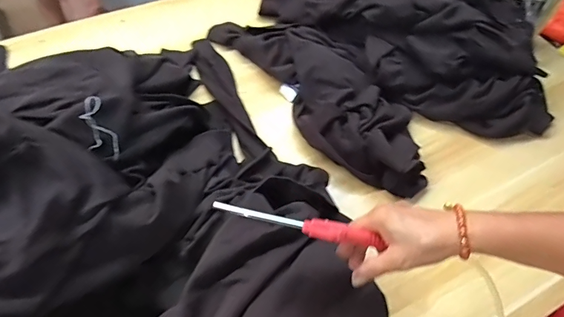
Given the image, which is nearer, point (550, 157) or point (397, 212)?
point (397, 212)

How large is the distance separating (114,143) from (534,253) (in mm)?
486

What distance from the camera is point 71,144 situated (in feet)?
1.567

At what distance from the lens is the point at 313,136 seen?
2.377ft

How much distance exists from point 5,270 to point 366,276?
382 millimetres

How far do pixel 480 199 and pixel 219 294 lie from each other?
0.504m

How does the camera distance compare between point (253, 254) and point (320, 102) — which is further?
point (320, 102)

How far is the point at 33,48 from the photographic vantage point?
34.52 inches

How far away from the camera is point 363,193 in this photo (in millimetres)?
713

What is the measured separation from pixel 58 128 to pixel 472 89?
0.712m

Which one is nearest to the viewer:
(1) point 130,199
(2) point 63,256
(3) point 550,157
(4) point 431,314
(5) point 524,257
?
(5) point 524,257

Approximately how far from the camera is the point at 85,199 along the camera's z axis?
463 mm

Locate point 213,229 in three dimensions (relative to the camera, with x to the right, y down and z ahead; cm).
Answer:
(-8.9, 9.2, 51.3)

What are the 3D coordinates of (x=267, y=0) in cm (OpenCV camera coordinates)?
(-3.4, -37.8, 95.1)

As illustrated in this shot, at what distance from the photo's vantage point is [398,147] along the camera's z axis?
2.261ft

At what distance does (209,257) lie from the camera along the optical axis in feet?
1.553

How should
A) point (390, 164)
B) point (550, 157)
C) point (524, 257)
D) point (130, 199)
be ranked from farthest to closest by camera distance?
point (550, 157) → point (390, 164) → point (130, 199) → point (524, 257)

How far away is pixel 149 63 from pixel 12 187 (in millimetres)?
286

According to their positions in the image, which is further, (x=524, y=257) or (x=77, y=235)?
(x=77, y=235)

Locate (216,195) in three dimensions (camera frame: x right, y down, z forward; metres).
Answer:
(-0.091, 0.052, 0.551)

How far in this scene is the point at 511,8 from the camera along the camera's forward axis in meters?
0.795

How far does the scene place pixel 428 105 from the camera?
2.601 ft

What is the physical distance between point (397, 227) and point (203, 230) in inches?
9.44
